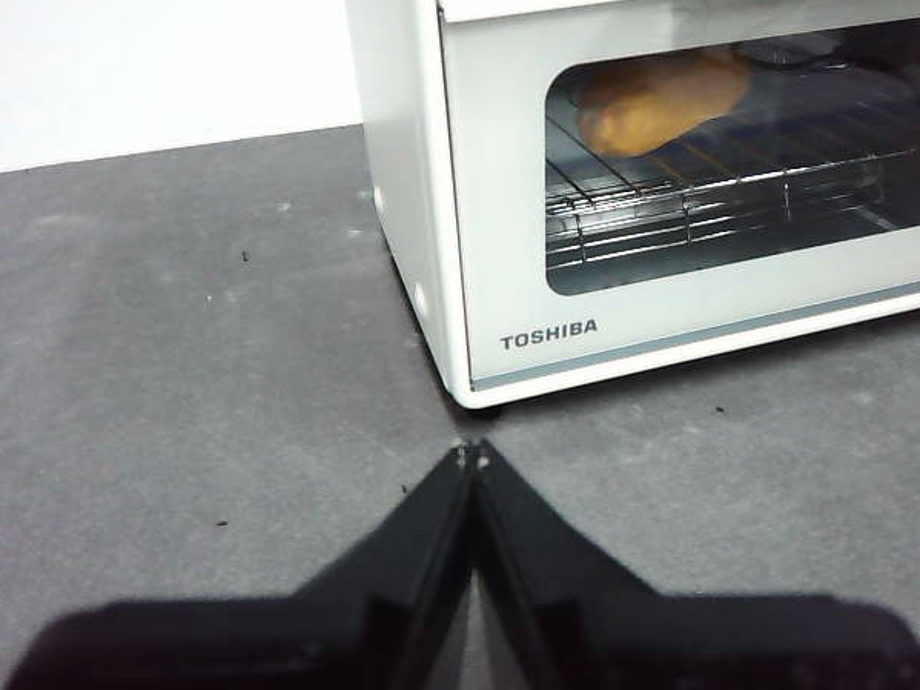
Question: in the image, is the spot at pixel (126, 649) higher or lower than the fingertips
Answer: lower

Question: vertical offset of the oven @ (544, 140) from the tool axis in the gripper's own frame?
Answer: up by 4.6 cm

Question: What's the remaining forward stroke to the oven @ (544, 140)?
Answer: about 13.4 cm

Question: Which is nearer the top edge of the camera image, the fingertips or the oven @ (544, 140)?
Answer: the oven @ (544, 140)

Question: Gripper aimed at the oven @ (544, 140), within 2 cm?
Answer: no

